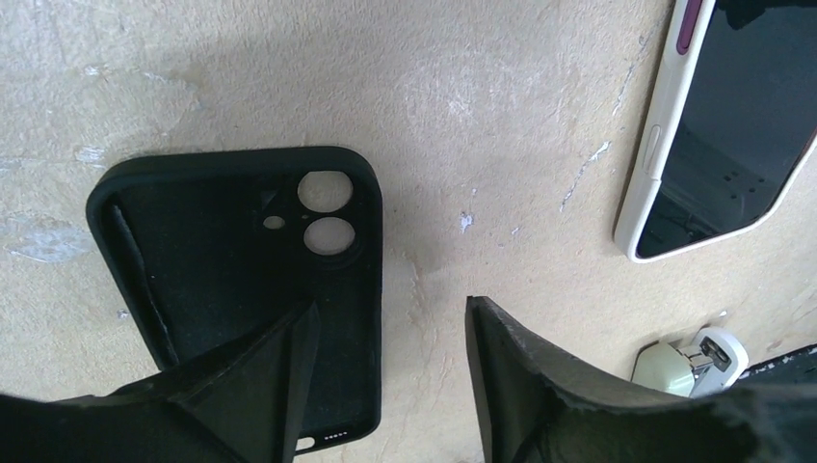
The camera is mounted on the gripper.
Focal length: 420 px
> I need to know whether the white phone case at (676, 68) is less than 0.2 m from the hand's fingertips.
yep
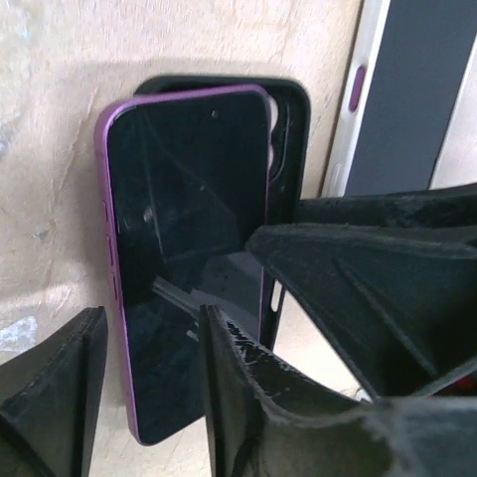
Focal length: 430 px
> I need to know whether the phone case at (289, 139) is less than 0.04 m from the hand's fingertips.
nope
